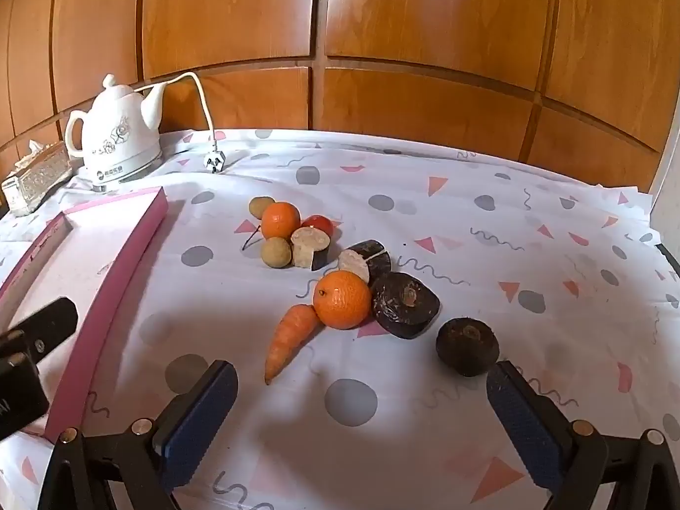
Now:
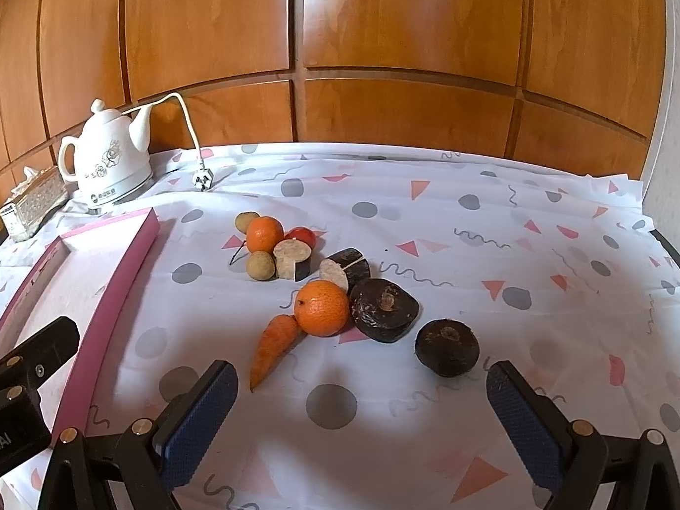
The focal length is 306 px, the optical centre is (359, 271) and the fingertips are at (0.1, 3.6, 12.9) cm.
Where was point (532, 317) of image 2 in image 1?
[546, 321]
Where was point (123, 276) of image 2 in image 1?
[129, 256]
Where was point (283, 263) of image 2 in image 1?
[300, 251]
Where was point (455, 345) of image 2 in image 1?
[476, 344]
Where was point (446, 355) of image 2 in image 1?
[467, 354]
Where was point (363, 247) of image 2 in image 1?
[383, 240]
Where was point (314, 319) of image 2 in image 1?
[334, 311]
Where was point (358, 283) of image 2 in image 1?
[380, 276]
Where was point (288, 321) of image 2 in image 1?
[307, 311]
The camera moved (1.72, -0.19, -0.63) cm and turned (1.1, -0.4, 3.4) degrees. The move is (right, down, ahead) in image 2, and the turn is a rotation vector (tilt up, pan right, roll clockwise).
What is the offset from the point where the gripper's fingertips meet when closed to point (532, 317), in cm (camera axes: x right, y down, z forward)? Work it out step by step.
Match in image 1: (546, 321)
Lens distortion: too large to triangulate
Estimated depth ≈ 23.1 cm
Right of the camera ≈ 14.9 cm
Down from the camera ≈ 4.0 cm
From the fingertips = (right, down, depth) - fingertips = (14.9, 4.0, 23.1) - (0.1, 3.6, 12.9) = (14.8, 0.4, 10.2) cm
Is that point where the fingertips would close? no
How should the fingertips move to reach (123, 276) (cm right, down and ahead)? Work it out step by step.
Match in image 1: (129, 256)
Lens distortion: too large to triangulate
Estimated depth ≈ 22.4 cm
Right of the camera ≈ -22.2 cm
Down from the camera ≈ 0.5 cm
From the fingertips = (right, down, depth) - fingertips = (-22.2, 0.5, 22.4) - (0.1, 3.6, 12.9) = (-22.3, -3.1, 9.5) cm
Is that point where the fingertips would close? no
